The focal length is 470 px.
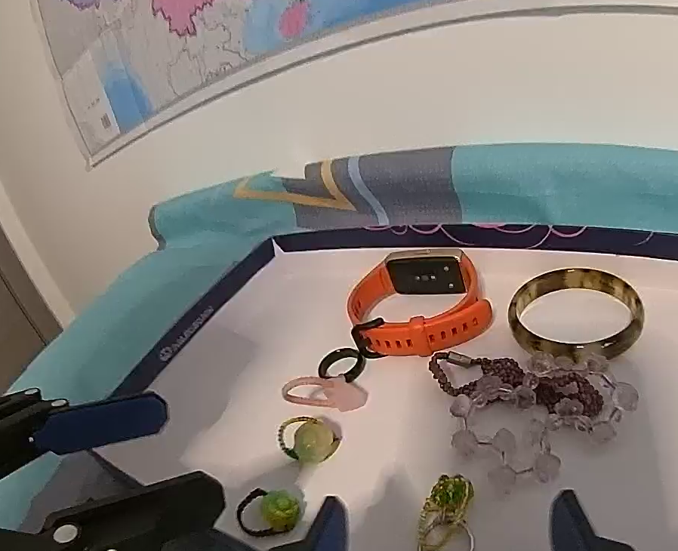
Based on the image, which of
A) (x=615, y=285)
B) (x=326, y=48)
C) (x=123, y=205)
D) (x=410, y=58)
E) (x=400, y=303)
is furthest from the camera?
(x=123, y=205)

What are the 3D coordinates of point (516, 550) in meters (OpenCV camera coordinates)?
(0.051, 0.081, 0.112)

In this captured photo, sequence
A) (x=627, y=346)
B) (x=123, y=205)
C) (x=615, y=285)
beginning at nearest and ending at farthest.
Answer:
1. (x=627, y=346)
2. (x=615, y=285)
3. (x=123, y=205)

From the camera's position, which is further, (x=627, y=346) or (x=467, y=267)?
(x=467, y=267)

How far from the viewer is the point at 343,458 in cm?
17.0

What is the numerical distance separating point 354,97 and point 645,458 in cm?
32.4

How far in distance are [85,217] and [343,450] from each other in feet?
2.738

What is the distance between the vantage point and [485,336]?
19.8 cm

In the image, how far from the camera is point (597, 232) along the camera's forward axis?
0.195 metres

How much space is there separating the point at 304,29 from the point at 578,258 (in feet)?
0.925

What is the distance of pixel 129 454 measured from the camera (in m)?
0.224

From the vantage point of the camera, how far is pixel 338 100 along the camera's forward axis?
36.5 centimetres

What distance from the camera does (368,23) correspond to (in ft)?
1.020

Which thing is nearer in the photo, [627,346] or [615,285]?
[627,346]

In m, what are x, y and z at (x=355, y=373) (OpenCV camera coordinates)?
(0.007, 0.044, 0.207)

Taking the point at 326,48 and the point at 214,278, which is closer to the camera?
the point at 326,48

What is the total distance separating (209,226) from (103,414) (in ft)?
1.211

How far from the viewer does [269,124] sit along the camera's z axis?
1.386 feet

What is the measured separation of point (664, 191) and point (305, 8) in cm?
29.4

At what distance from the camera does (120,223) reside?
2.378 ft

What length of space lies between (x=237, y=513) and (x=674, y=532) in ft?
0.516

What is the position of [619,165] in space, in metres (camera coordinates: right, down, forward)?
(0.163, -0.077, 0.241)

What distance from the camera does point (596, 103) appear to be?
0.809 ft
